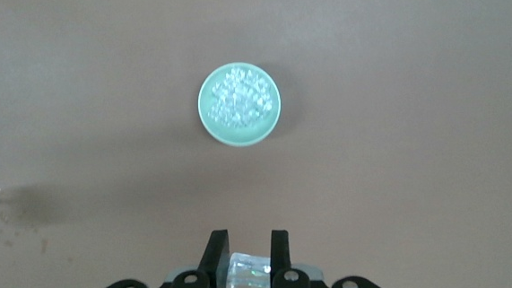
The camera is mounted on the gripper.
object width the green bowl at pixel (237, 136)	13.6 cm
